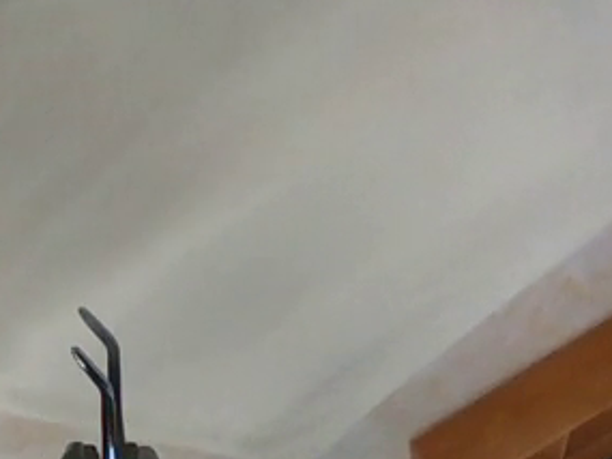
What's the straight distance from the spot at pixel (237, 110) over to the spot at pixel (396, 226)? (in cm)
Somewhere around 13.1cm.
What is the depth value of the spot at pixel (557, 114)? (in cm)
About 39.6cm from the camera.
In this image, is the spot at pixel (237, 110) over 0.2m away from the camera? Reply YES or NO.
YES
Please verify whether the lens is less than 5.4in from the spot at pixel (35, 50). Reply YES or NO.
NO
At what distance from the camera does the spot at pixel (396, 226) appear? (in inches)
I'd say 15.5in.
